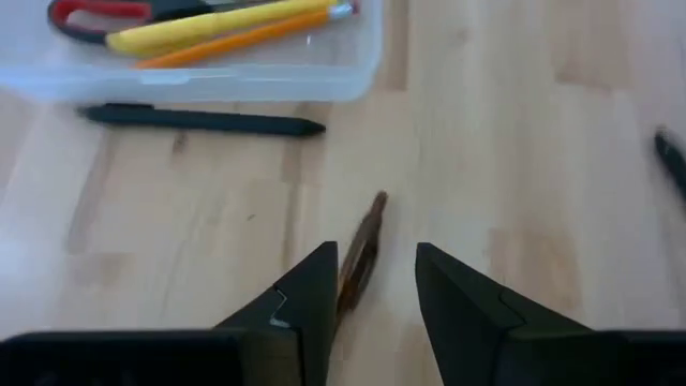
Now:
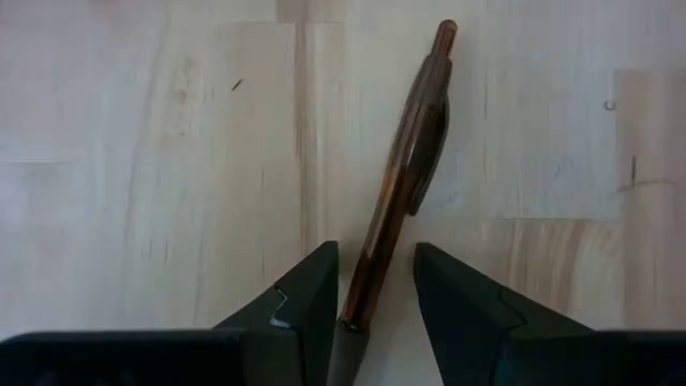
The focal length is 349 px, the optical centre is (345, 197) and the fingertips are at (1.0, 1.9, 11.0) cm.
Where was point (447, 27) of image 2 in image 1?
[382, 196]
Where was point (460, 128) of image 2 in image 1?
[388, 257]
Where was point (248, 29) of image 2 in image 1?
[262, 184]
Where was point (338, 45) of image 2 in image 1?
[314, 199]
